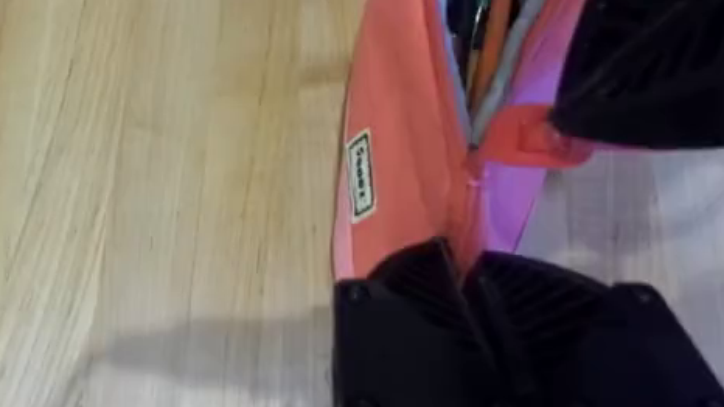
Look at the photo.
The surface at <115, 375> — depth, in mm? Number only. 253
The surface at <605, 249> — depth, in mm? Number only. 284
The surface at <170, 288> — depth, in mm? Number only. 267
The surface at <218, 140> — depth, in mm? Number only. 292
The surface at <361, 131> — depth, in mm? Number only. 220
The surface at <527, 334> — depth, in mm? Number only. 152
